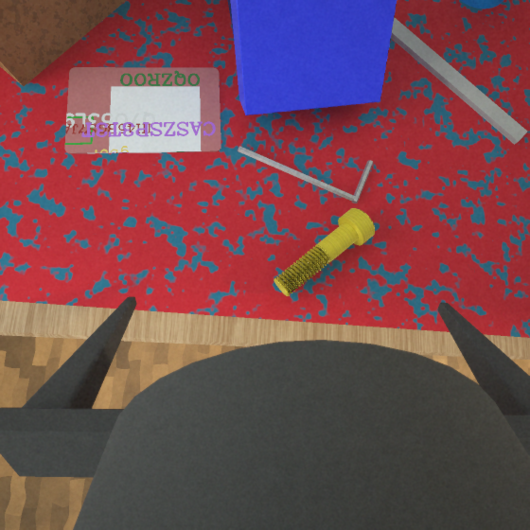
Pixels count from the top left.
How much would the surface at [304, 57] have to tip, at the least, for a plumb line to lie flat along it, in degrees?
40 deg
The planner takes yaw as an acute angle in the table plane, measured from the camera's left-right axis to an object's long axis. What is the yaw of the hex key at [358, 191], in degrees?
24 deg
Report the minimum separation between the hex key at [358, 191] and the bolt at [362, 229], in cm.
0.9 cm
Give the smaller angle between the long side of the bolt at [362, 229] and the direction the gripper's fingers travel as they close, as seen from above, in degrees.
40 deg
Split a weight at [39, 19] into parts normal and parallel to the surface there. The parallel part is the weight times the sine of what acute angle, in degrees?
90 deg
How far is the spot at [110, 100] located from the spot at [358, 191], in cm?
15.1 cm
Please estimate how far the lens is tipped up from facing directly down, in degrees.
11 deg
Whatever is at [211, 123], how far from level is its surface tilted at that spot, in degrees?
0 deg
